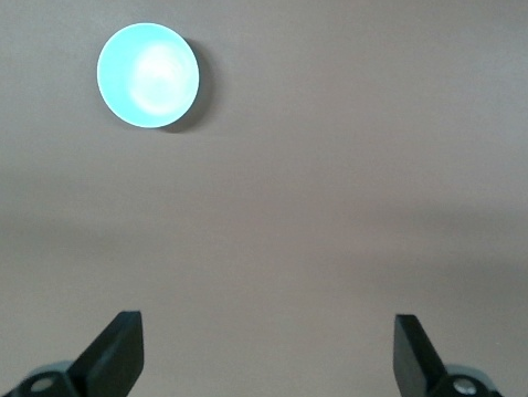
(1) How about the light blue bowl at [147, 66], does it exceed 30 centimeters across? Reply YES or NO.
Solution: NO
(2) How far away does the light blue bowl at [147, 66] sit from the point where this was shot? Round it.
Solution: 0.53 meters
